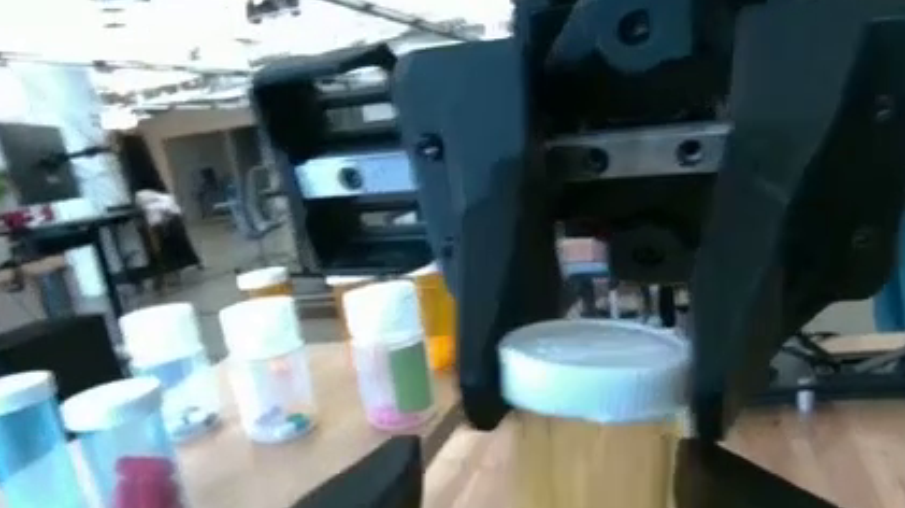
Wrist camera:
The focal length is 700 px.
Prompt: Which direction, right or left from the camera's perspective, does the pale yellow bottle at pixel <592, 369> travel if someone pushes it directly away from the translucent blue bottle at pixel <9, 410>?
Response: right

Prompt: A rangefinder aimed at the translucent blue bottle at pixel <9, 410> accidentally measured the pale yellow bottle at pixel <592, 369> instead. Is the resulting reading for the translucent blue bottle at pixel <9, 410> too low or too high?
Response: too low

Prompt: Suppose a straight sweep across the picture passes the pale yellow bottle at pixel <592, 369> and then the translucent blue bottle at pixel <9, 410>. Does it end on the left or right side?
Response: left

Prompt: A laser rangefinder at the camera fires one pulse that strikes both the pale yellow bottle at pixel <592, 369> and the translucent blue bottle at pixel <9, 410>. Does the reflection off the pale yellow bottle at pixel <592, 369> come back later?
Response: no

